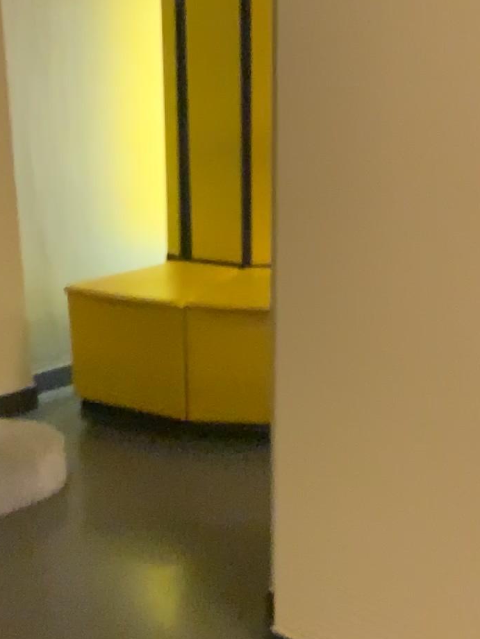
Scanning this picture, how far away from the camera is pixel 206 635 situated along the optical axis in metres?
2.62

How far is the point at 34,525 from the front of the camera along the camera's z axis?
127 inches

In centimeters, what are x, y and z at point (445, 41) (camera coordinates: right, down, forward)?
(33, -45, 189)

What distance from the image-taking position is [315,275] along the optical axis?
2183 mm

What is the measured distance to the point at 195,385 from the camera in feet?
12.8

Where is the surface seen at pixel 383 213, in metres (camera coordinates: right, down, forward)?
(0.26, -0.19, 2.05)

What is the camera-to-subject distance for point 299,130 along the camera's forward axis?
84.2 inches

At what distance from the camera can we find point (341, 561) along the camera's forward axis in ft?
7.46

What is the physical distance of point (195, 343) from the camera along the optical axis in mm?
3839

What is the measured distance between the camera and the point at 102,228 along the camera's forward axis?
15.0ft

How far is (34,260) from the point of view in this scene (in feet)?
14.1
